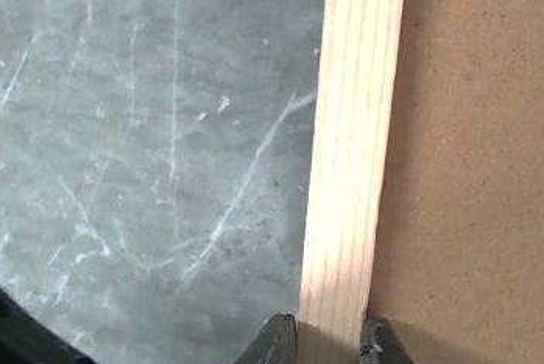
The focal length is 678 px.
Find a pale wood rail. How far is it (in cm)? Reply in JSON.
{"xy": [365, 60], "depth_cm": 14.4}
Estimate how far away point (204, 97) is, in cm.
29.8
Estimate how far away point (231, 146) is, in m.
0.30
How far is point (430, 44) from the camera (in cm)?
15.6
